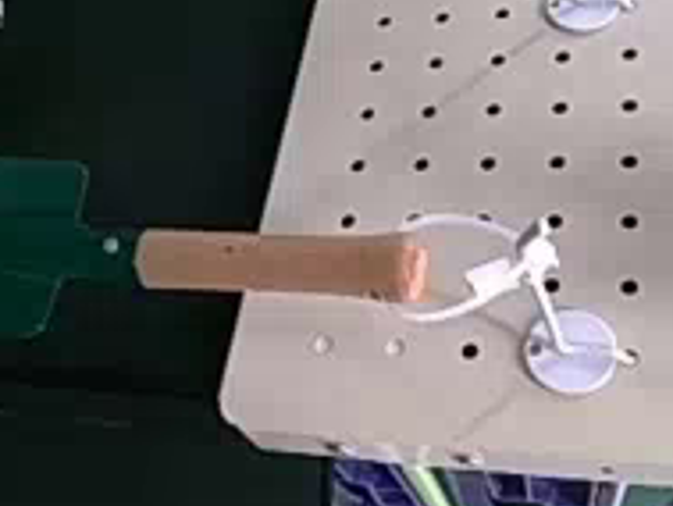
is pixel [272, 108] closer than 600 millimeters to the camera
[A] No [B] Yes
[B]

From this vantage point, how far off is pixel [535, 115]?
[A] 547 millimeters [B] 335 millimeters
[B]

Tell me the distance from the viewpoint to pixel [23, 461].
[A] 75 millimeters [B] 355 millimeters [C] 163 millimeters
[B]

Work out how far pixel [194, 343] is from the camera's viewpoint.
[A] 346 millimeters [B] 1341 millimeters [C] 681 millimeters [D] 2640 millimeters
[A]

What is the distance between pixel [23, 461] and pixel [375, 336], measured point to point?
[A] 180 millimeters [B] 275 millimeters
[A]

